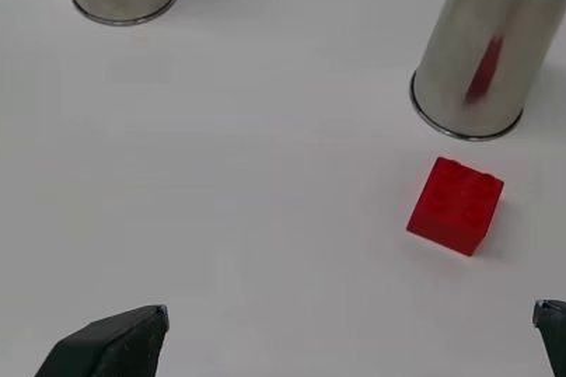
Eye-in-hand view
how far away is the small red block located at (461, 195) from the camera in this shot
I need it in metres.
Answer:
The depth is 0.239 m.
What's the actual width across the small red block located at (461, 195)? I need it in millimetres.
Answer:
Something like 31 mm.
